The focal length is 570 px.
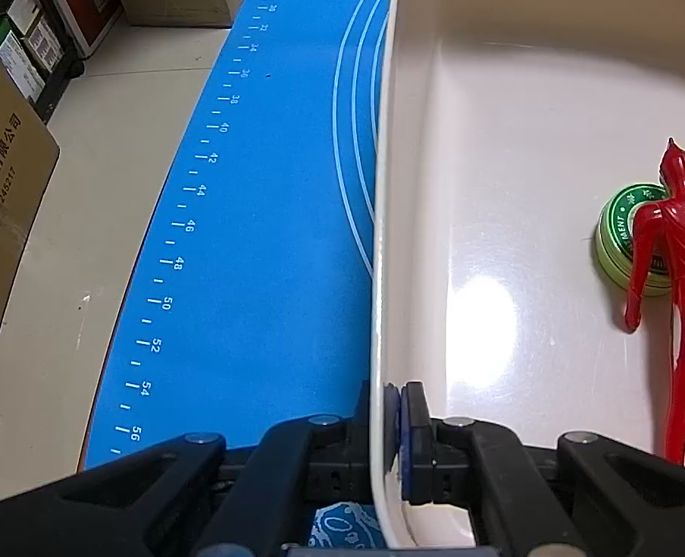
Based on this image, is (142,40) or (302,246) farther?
(142,40)

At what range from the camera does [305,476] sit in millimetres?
92

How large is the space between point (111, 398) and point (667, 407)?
0.779ft

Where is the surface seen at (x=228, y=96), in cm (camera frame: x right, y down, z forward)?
(-6.4, -10.0, 29.8)

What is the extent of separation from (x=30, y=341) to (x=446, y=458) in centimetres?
81.6

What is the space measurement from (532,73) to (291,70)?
0.441ft

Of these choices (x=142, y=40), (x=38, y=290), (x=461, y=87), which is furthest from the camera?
(x=142, y=40)

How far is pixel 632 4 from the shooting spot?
0.840 feet

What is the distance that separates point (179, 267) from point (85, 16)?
37.78 inches

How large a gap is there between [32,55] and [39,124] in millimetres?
156

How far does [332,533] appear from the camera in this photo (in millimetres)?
204

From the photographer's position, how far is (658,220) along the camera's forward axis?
0.199m

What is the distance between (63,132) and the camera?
0.928m

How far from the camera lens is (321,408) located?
221 millimetres

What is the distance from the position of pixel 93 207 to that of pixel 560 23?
0.770 m

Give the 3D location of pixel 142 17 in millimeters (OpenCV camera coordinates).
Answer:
(-415, -518, 1006)

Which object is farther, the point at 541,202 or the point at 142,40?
the point at 142,40

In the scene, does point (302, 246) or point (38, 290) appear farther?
point (38, 290)

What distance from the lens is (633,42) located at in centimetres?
27.4

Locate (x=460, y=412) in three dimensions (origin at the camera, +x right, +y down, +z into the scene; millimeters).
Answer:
(45, 52, 214)

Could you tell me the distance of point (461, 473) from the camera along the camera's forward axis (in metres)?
0.098

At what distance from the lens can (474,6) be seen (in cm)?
27.3

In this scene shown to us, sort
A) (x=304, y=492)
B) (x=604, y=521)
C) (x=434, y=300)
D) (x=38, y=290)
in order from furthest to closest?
(x=38, y=290)
(x=434, y=300)
(x=304, y=492)
(x=604, y=521)
